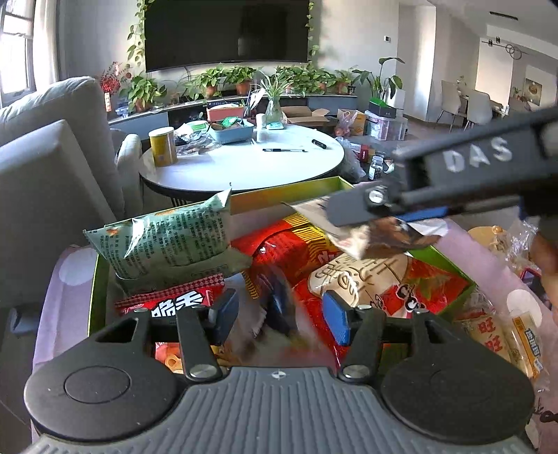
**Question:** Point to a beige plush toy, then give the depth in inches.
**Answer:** I don't see the beige plush toy anywhere in the frame.

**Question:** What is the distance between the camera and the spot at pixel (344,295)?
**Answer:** Depth: 6.8 in.

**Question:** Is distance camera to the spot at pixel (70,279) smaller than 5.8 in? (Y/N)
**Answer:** N

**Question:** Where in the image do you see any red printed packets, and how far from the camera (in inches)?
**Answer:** (279,244), 9.5 in

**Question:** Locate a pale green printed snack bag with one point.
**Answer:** (167,240)

